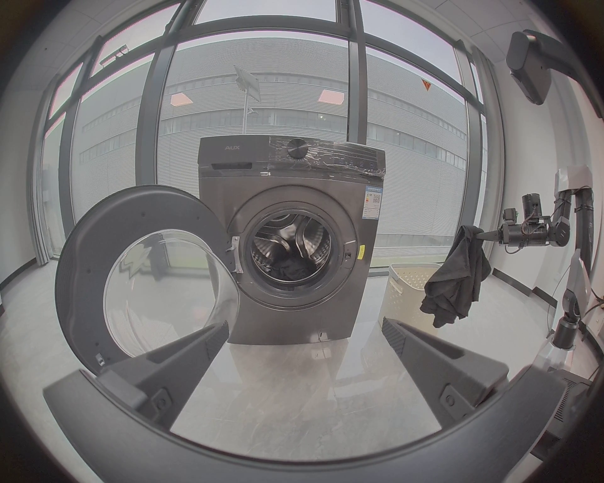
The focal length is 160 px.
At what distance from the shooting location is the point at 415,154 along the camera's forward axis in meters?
1.098

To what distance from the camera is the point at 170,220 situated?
261 millimetres

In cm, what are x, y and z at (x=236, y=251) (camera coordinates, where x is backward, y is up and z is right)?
(-51.0, -3.5, -21.2)

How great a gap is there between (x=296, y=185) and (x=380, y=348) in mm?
818

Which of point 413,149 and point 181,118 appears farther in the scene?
point 413,149

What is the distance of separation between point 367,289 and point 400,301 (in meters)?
0.536

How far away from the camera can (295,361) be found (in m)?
0.606

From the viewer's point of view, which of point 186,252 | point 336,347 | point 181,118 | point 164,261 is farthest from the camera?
point 181,118

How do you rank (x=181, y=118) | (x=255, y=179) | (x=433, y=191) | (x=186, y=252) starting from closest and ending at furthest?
(x=186, y=252)
(x=255, y=179)
(x=181, y=118)
(x=433, y=191)

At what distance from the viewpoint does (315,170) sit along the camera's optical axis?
17.66 inches

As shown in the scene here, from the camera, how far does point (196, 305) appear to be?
339mm

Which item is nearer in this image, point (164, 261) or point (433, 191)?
point (164, 261)

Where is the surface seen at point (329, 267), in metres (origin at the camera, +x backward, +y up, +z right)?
(-0.585, -0.097, 0.100)

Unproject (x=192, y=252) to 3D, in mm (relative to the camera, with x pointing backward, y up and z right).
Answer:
(-325, -27, -244)

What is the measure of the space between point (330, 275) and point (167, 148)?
1.388 metres

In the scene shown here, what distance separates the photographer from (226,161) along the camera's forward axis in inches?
15.91

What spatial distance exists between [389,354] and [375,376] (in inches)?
5.84

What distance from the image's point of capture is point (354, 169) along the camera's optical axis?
1.484ft

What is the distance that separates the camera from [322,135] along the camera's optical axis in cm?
101.4

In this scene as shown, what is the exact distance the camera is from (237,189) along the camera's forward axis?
1.457 feet

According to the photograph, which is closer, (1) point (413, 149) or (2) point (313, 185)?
(2) point (313, 185)

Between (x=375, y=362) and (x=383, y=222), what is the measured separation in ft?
3.363

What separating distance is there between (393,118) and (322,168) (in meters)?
1.129
